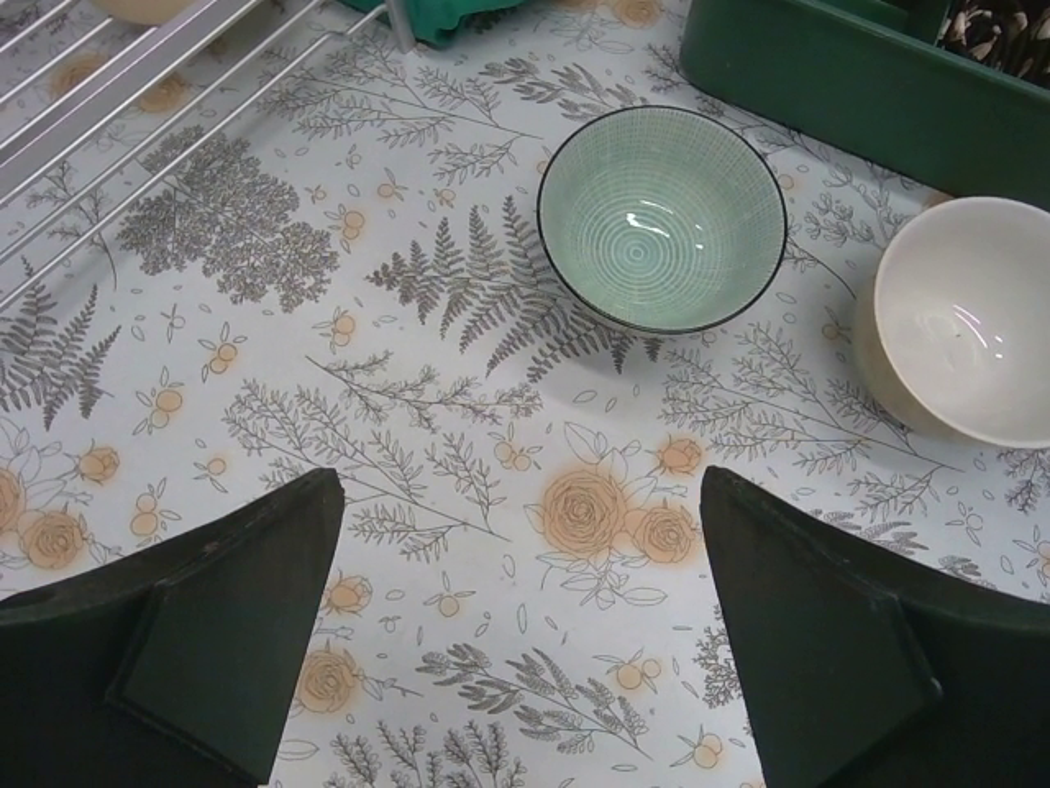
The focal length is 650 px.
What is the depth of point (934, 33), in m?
0.31
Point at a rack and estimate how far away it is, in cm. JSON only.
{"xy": [95, 102], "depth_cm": 25.4}
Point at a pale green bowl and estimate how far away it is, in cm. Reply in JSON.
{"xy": [661, 209], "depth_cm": 33.0}
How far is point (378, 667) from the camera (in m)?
0.29
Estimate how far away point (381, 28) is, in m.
0.38
